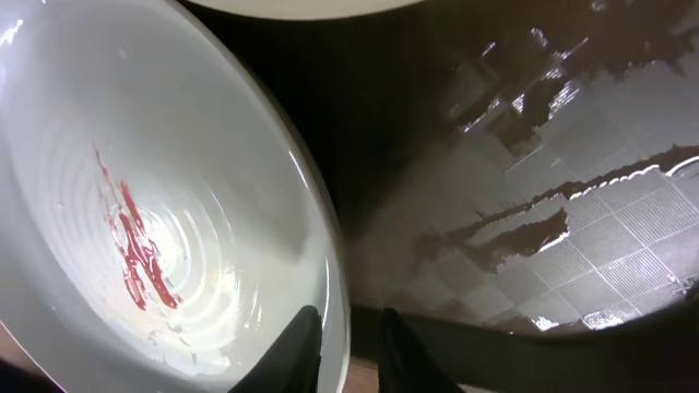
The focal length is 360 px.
The spot at (470, 47) is it farther from camera than the spot at (378, 255)? (yes/no)

No

Measured from the camera, is the spot at (547, 275) farther than the spot at (682, 128)? (yes/no)

Yes

Tell me how far into the scene the spot at (480, 55) sits, measured from the camera. I need it in centimetres.

8.1

For this image, determine the depth of the spot at (548, 376). I need it in centimetres.

11.1

is the spot at (566, 311) further away than 30 cm from cam
(yes/no)

No

